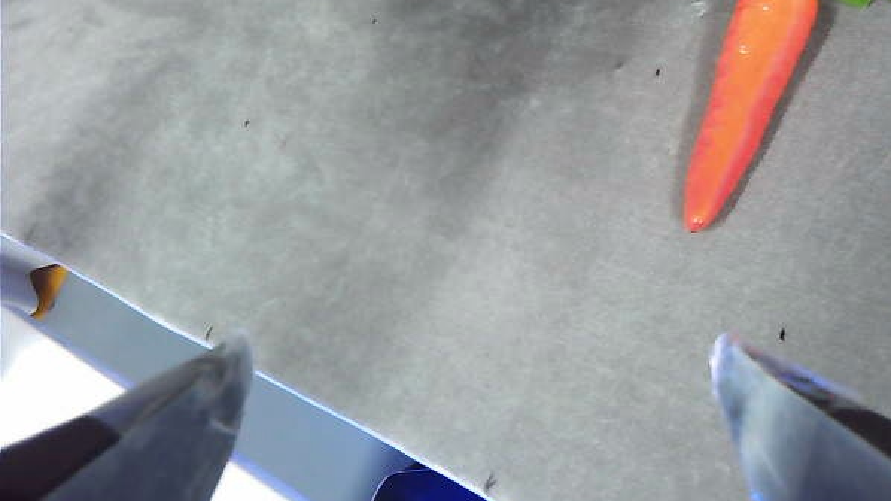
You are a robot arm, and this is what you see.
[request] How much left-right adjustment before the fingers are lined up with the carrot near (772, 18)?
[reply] 14.4 centimetres right.
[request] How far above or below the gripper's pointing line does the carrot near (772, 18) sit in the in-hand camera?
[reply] 4.6 centimetres up.
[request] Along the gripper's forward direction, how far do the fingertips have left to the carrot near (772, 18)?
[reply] 24.0 centimetres.
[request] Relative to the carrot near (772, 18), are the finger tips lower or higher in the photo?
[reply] Lower.
